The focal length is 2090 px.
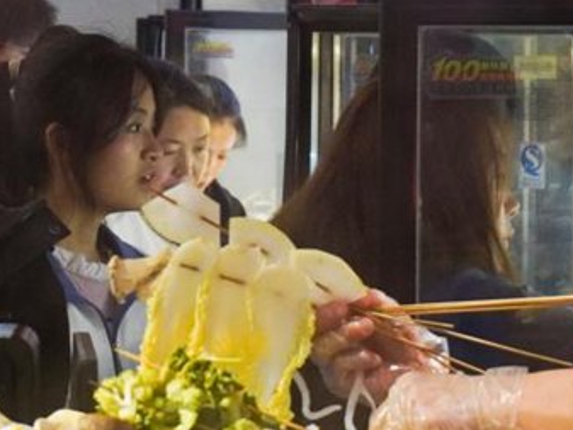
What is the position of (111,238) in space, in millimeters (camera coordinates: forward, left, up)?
(4820, 402, -55)

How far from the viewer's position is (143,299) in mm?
3730

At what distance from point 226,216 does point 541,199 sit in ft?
2.98

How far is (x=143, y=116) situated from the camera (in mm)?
5100

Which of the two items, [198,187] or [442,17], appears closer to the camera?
[442,17]

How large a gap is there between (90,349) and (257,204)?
2230mm

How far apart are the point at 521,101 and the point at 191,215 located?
0.78 m

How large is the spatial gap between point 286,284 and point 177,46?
4.13m

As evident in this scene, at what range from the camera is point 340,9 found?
533 cm

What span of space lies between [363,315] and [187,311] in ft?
0.93

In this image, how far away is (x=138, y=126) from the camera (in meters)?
5.07

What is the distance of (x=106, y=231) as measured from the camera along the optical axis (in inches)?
190

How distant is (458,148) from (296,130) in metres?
1.40

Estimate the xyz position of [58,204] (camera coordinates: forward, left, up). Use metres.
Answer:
(4.86, 0.53, 0.02)

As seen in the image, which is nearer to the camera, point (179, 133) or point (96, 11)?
point (179, 133)

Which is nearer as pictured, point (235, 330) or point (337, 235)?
point (235, 330)

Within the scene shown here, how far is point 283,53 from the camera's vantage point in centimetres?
742

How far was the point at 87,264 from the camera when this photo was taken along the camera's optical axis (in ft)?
15.5

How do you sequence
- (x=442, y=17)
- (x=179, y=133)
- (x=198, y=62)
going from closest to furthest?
1. (x=442, y=17)
2. (x=179, y=133)
3. (x=198, y=62)

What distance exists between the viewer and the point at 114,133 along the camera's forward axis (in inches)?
198

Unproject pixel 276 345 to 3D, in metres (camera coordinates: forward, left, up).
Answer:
(3.22, 0.02, -0.20)

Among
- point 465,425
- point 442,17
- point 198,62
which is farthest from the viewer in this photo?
point 198,62

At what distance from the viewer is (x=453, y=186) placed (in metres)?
4.53
